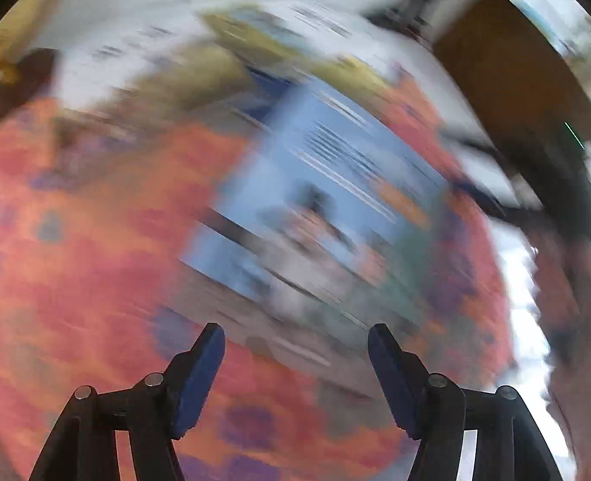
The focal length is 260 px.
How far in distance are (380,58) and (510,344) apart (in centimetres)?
42.3

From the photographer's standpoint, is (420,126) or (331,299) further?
(420,126)

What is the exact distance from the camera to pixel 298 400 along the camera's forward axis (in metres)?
0.155

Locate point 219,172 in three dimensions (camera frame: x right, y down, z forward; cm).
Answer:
(-5.4, -4.8, 17.7)

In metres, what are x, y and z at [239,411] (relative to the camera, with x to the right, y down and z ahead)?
(-0.036, 0.109, 0.141)

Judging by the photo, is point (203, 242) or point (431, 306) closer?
point (203, 242)

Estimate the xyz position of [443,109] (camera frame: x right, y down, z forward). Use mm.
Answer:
(219, -200, 315)

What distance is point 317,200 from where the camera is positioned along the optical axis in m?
0.196

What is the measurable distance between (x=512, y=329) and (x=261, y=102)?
0.401 m

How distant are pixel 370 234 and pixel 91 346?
22.1cm

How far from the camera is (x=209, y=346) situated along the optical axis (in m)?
0.088

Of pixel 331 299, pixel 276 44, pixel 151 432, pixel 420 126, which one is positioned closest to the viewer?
pixel 151 432

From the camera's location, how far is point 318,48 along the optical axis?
0.239m

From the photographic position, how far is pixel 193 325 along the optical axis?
0.485ft

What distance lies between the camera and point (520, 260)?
30.4 cm

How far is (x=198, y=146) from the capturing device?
17.7cm

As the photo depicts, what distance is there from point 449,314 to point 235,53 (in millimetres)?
325

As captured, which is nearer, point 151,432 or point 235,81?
point 151,432

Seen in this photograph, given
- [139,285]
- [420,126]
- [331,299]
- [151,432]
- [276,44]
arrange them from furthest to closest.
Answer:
1. [420,126]
2. [276,44]
3. [331,299]
4. [139,285]
5. [151,432]

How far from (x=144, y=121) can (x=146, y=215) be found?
7.6 cm

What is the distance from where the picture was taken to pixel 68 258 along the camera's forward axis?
12.8 cm

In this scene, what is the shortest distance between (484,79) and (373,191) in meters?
0.432

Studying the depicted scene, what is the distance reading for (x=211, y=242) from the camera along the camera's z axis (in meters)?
0.164
